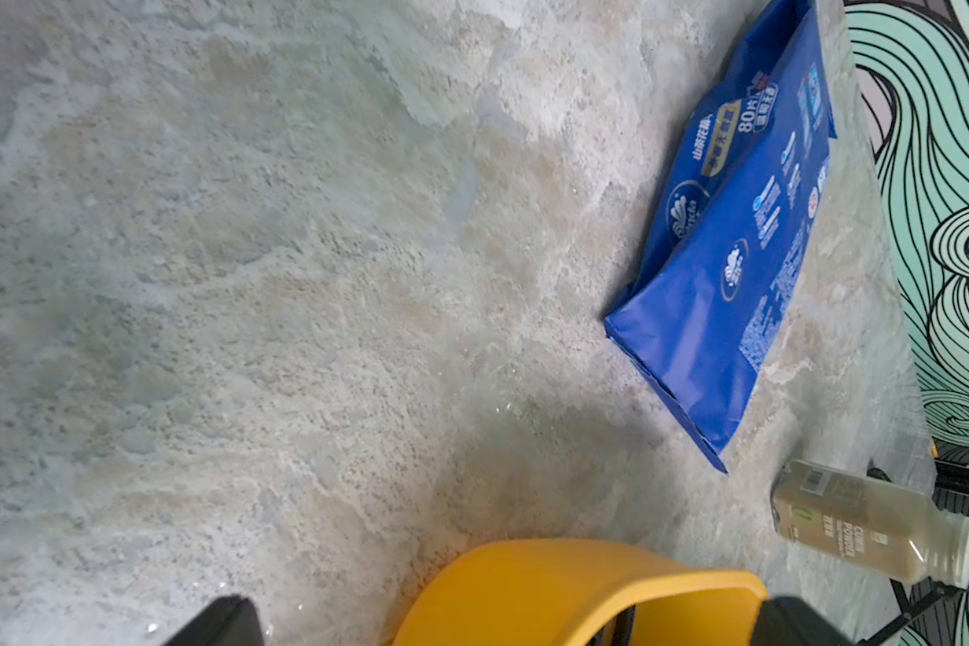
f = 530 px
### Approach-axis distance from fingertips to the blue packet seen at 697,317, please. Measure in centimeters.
15.1 centimetres

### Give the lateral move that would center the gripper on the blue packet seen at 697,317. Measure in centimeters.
8.6 centimetres right

